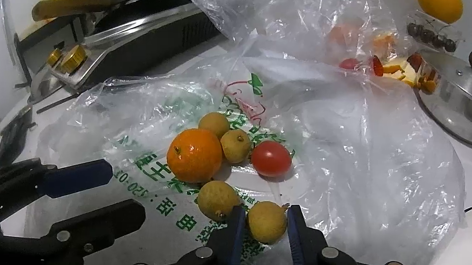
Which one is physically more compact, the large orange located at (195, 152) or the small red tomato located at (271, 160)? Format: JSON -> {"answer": "small red tomato"}
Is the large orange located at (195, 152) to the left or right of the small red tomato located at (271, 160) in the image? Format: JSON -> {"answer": "left"}
